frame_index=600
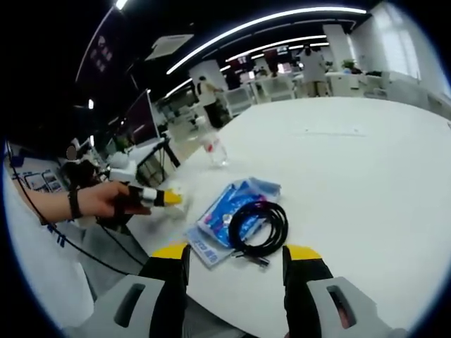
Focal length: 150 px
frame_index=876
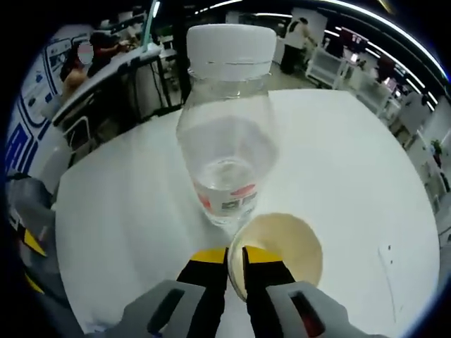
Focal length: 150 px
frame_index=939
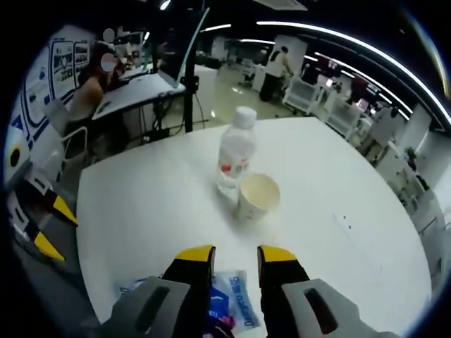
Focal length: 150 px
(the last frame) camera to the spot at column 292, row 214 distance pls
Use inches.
11.9 inches
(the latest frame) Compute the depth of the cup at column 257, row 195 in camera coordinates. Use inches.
9.0 inches
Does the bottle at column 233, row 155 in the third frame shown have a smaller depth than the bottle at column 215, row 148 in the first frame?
Yes
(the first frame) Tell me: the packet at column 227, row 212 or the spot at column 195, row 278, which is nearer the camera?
The spot at column 195, row 278
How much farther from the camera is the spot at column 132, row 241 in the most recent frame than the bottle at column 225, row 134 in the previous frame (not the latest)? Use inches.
5.9 inches
